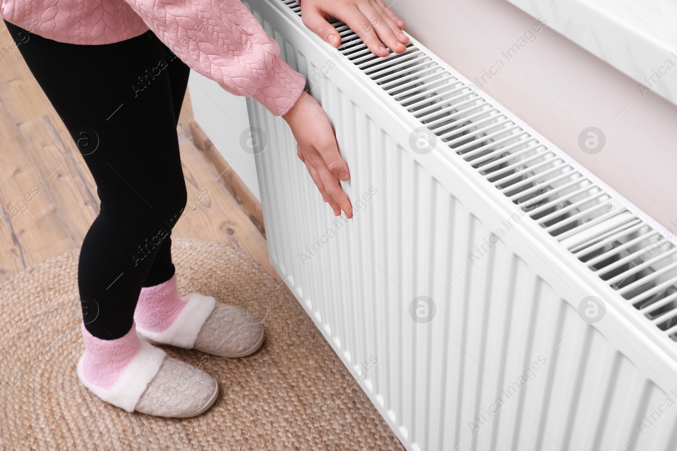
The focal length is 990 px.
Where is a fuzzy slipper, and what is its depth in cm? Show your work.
Position in the image: (144, 377)
Opposite edges: (81, 356), (213, 402)
Size in pixels = √((213 - 81)² + (402 - 356)²) = 140 px
Physical size ≈ 24.2 cm
Depth = focal length · physical size / size in pixels = 990 · 24.2 / 140 = 171.1 cm
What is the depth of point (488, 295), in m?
1.18
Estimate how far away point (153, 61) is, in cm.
134.7
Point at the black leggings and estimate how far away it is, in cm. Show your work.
Position in the image: (118, 161)
Opposite edges: (108, 45), (129, 329)
Size in pixels = √((129 - 108)² + (329 - 45)²) = 285 px
Physical size ≈ 40.5 cm
Depth = focal length · physical size / size in pixels = 990 · 40.5 / 285 = 140.7 cm
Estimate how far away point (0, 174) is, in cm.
222.0
